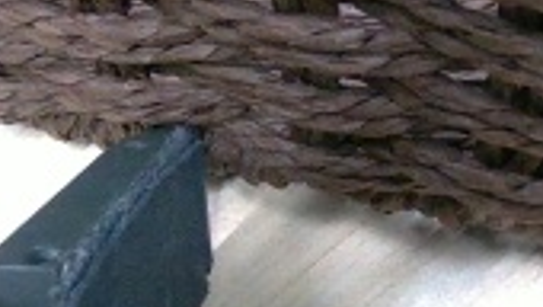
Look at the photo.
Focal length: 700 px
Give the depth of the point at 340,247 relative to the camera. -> 11.0 centimeters from the camera.
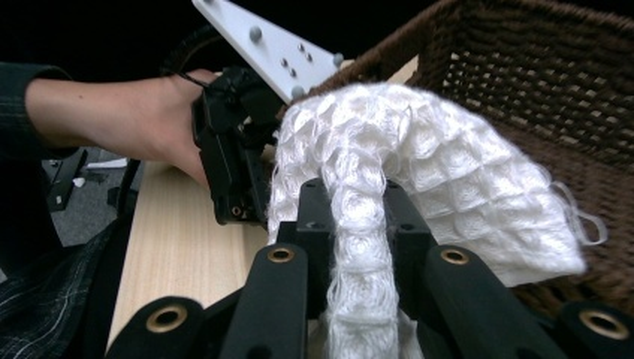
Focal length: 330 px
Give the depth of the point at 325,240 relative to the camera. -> 7.5 centimeters from the camera.
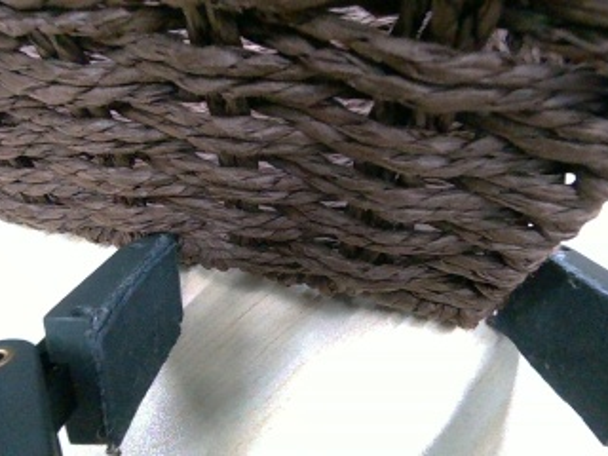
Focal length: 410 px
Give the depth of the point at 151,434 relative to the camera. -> 8.9 centimeters from the camera.
